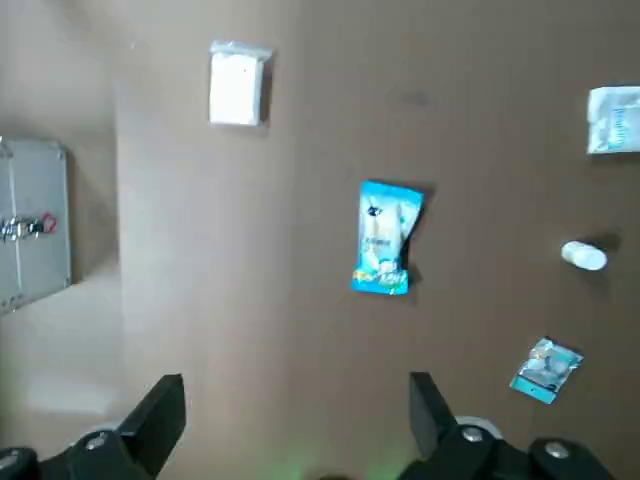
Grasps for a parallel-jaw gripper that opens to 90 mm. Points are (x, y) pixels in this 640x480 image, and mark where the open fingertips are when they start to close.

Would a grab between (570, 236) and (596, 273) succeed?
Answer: Yes

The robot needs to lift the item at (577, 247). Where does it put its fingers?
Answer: [[573, 271], [592, 239]]

